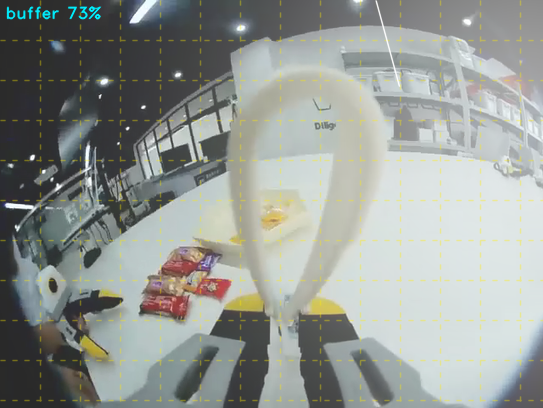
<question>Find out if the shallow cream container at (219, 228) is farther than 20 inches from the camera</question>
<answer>nope</answer>
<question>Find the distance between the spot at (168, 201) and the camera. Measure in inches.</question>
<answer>87.2 inches</answer>
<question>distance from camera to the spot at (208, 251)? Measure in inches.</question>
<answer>10.5 inches</answer>
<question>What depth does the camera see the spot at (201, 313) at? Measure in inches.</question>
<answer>6.6 inches</answer>
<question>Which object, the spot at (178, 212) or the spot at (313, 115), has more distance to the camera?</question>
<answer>the spot at (313, 115)</answer>
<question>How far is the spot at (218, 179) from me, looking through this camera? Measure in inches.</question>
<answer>33.7 inches</answer>
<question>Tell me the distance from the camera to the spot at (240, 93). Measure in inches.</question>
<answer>87.8 inches</answer>
